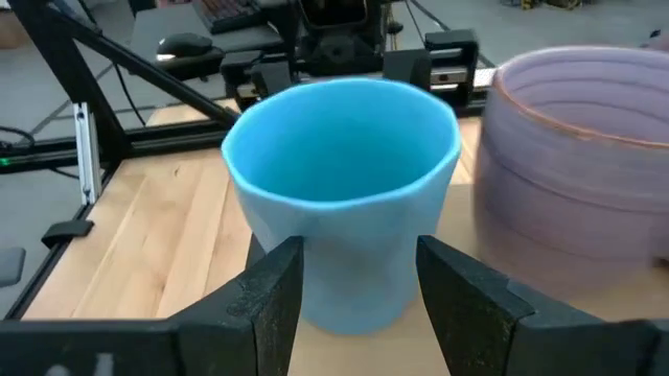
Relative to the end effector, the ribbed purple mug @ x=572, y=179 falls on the right.
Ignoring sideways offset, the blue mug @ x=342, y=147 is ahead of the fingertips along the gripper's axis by 3.0 inches.
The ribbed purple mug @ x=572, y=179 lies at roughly 4.4 inches from the camera.
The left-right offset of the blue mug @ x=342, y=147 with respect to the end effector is 0.2 inches to the left.
